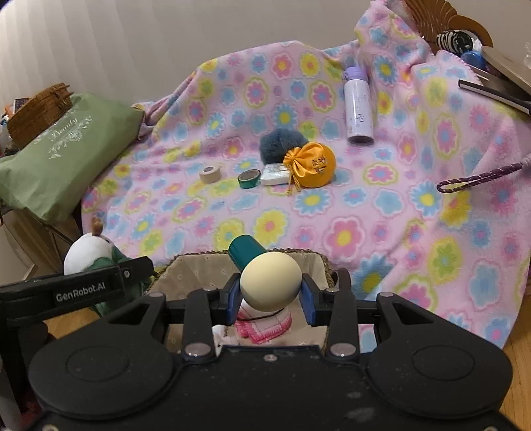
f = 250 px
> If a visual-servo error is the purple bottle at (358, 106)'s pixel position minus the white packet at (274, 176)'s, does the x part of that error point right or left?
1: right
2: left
1
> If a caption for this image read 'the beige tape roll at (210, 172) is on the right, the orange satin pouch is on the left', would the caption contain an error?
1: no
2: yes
2
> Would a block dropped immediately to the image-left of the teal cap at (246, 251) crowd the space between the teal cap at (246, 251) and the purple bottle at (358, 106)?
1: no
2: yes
1
